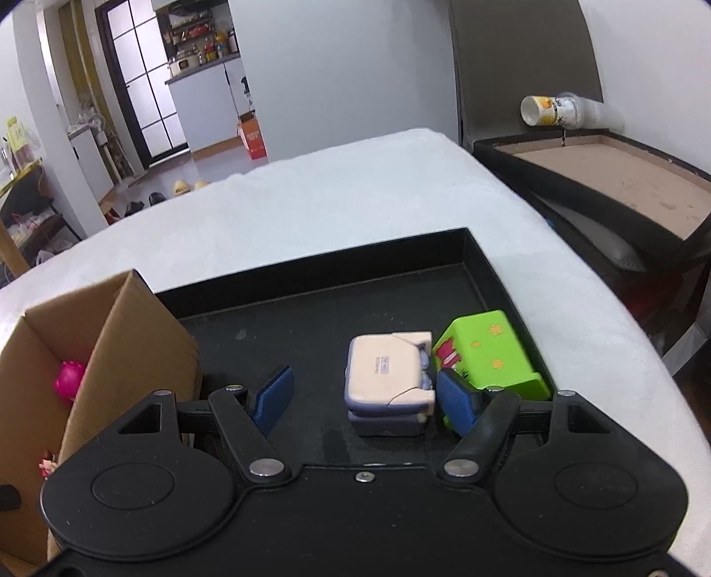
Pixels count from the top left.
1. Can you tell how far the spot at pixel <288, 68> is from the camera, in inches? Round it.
Looks like 44 inches.
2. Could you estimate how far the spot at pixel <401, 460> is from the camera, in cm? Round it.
Around 16 centimeters.
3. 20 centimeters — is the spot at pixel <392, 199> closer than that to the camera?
no
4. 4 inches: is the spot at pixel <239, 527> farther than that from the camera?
no
